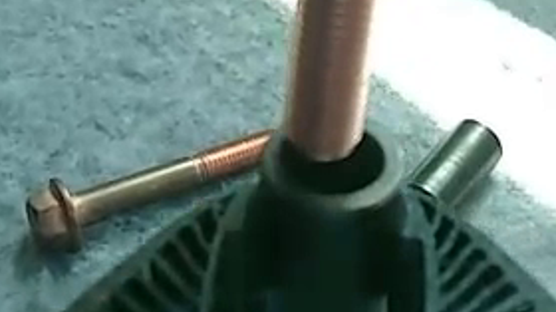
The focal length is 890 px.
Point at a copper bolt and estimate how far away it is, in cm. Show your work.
Location: (58, 215)
Opposite edges: (28, 223), (241, 174)
Size in the image = √((241 − 28)² + (223 − 174)²) = 219 px
Actual size ≈ 6.0 cm
Distance from the camera = focal length × actual size ÷ size in the image = 890 × 6.0 ÷ 219 = 24.4 cm
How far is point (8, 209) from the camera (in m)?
0.250
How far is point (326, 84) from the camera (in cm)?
10.9
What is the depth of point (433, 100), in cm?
30.3
